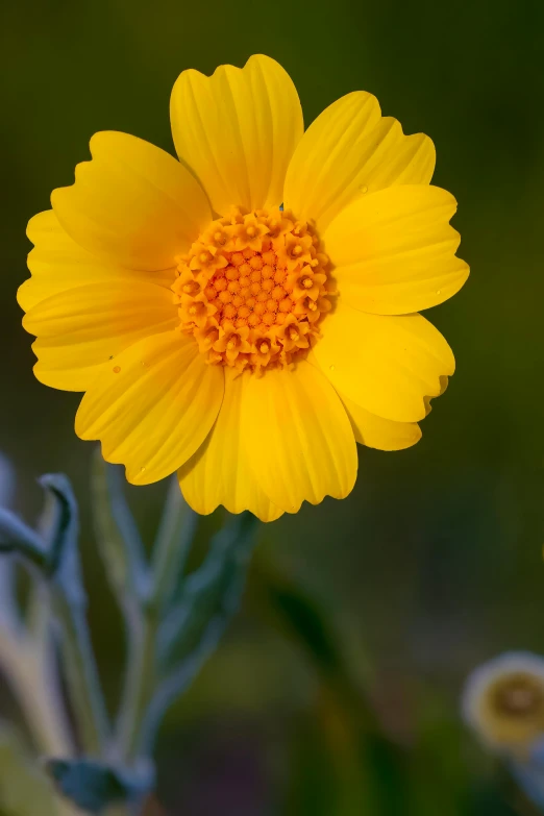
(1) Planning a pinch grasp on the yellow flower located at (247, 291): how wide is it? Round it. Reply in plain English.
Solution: I'd put it at 0.04 metres.
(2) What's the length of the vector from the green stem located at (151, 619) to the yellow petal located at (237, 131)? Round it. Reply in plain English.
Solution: Around 0.06 metres, point to point.
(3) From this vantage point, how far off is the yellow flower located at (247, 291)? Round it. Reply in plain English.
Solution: It's 0.12 metres away.
